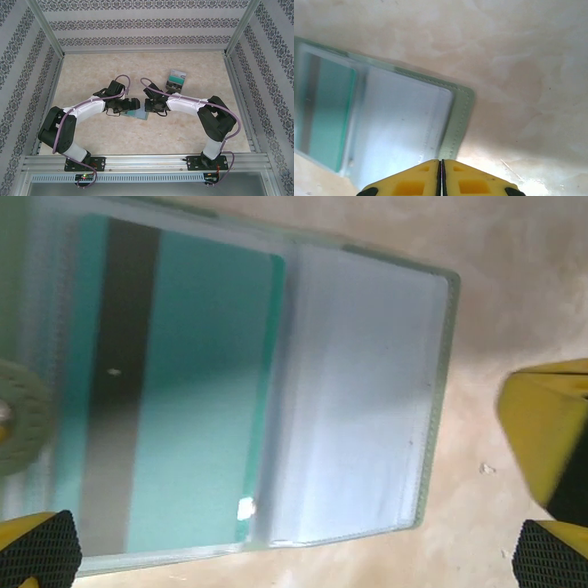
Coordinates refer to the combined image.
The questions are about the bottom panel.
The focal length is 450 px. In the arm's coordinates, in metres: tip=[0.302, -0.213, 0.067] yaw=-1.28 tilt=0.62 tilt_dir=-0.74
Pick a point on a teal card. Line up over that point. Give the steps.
Teal card: pixel (198, 395)
Spot straight below the gripper: (212, 468)
Error right in the picture ≈ -0.004 m
Error up in the picture ≈ 0.023 m
Picture right, in the arm's axes = (cos(yaw), sin(yaw)) = (cos(-1.28), sin(-1.28)) = (0.287, -0.958)
Picture up, in the arm's axes = (-sin(yaw), cos(yaw)) = (0.958, 0.287)
Move = error right × picture right + error up × picture up = -0.004 × (0.287, -0.958) + 0.023 × (0.958, 0.287) = (0.021, 0.010) m
Goal = tip + move = (0.302, -0.213) + (0.021, 0.010) = (0.323, -0.203) m
Distance to move = √(0.021² + 0.010²) = 0.023 m
Lined up to begin with (within 0.02 m)? 0.023 ≥ 0.02, so no
